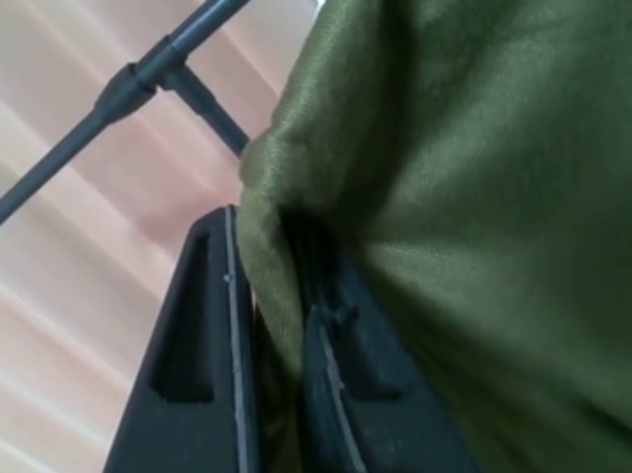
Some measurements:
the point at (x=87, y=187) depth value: 0.711 m
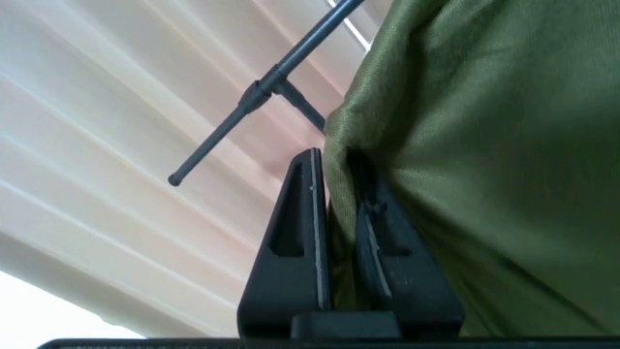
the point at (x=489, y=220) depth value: 0.121 m
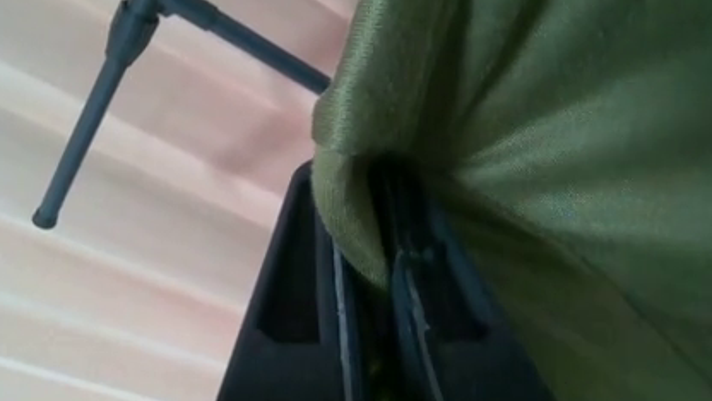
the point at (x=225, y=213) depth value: 0.802 m
